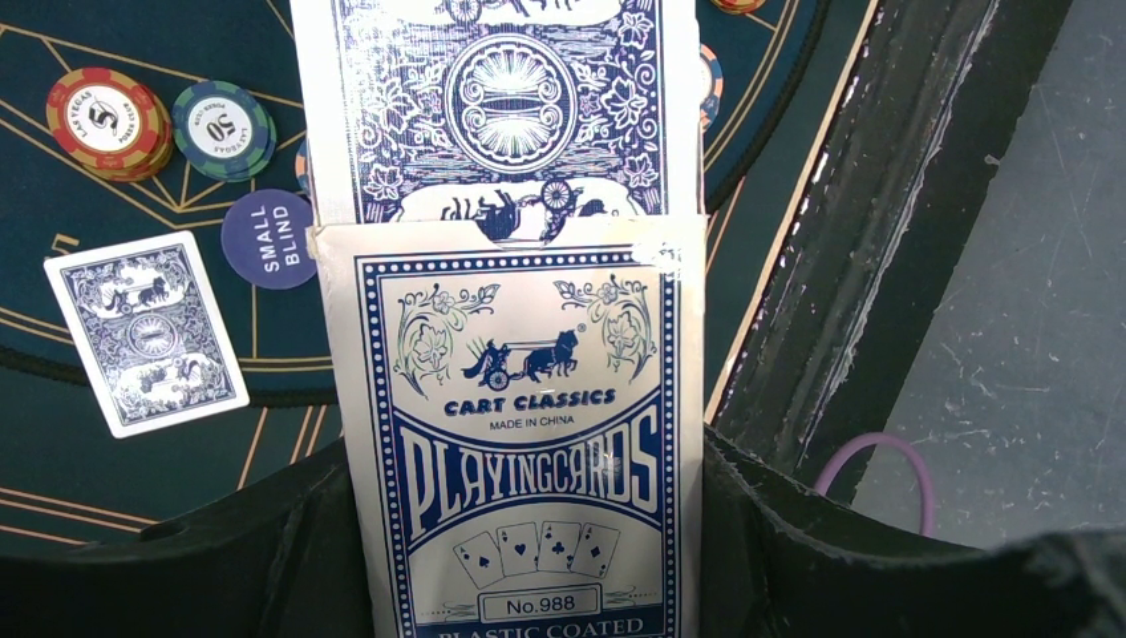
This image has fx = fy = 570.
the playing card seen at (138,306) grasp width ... 6 cm
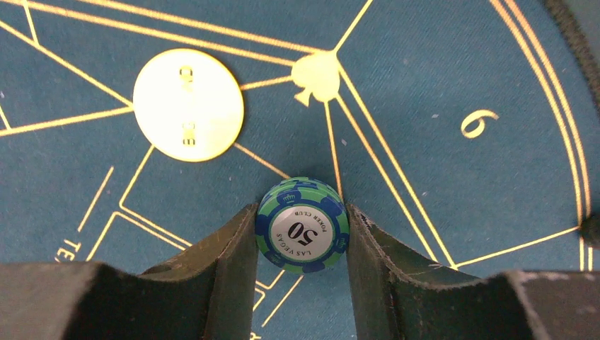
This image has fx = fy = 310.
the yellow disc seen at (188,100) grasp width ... 5 cm
